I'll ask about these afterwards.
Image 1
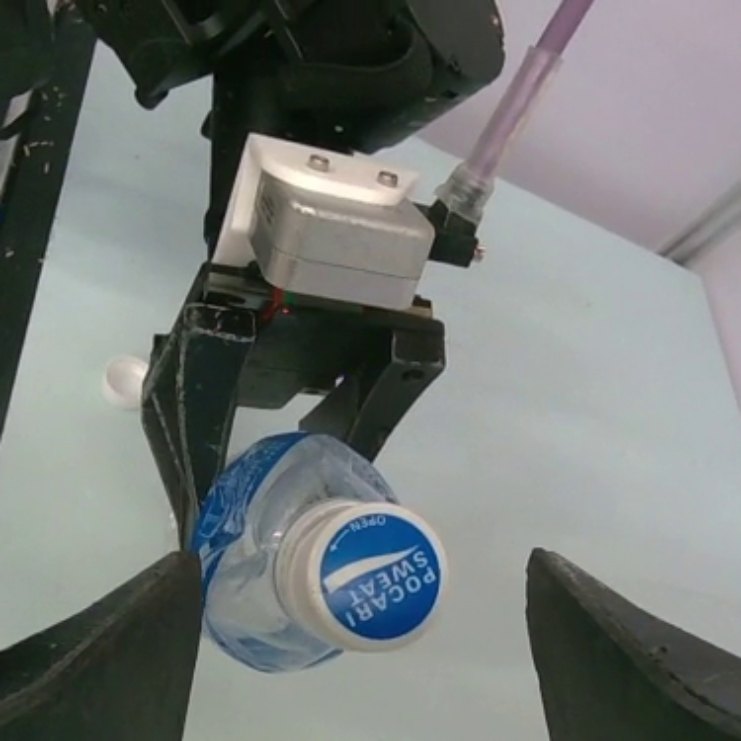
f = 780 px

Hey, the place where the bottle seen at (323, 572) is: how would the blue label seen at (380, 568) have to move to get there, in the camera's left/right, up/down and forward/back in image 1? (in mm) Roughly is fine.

left: 11, down: 1, back: 1

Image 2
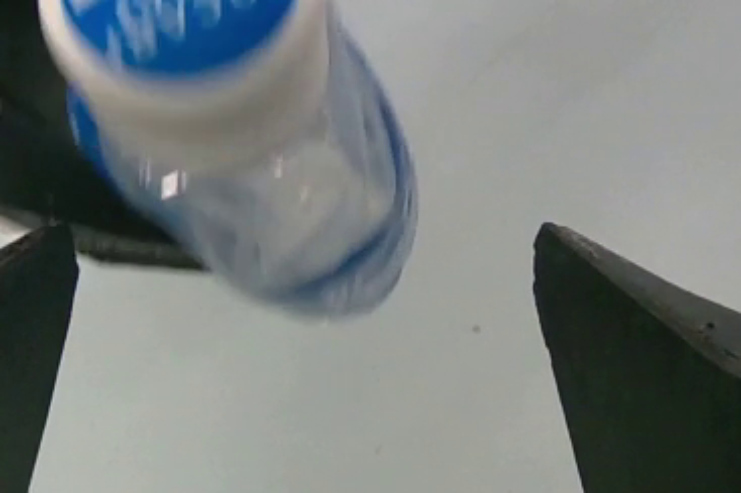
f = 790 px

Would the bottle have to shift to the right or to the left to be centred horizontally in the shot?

right

